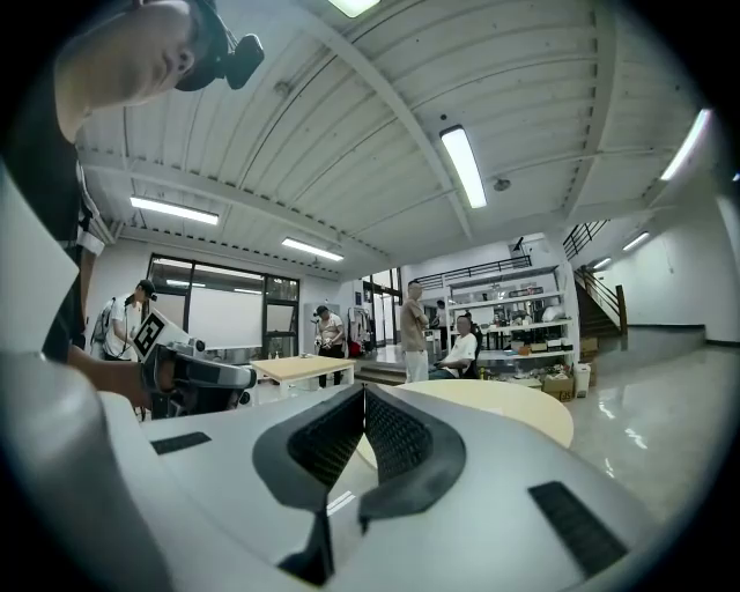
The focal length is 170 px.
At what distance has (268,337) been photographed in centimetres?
378.9

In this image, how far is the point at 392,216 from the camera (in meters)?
2.53

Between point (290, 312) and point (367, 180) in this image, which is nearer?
point (367, 180)

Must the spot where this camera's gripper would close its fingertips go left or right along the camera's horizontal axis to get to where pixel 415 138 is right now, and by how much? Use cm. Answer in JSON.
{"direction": "right", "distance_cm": 40.7}

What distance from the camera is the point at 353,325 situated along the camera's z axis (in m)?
5.22

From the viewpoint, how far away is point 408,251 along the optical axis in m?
3.85

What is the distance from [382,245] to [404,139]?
2.28 m

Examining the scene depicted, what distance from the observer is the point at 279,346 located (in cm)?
396.5

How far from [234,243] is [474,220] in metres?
4.45

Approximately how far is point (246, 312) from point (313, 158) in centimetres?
345.7

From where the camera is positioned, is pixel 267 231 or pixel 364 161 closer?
pixel 364 161

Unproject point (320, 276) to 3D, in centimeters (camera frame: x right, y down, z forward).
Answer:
(-131.9, -58.2, 477.0)

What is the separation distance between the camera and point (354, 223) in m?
2.71

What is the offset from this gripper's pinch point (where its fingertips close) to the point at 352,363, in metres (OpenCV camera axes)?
(-0.187, 0.764, 1.960)

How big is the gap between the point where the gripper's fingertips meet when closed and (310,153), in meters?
2.02

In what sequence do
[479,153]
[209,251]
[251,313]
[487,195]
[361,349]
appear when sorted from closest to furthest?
[479,153] < [487,195] < [209,251] < [251,313] < [361,349]

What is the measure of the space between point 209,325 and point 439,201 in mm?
4802

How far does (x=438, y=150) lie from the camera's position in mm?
1371

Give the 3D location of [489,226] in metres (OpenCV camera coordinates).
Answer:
(2.238, -1.317, 2.682)

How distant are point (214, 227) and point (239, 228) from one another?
453 mm

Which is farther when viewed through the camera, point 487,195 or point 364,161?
point 487,195

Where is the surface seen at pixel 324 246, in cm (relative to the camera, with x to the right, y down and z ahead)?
(-89.2, -104.3, 343.4)

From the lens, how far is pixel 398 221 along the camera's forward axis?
2668 millimetres

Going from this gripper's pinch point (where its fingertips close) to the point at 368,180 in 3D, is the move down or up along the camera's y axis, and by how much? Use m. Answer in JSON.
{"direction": "up", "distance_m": 1.421}

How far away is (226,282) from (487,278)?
5072 millimetres

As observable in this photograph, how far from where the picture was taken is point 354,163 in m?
1.56

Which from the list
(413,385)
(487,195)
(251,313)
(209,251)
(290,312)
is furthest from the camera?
(290,312)
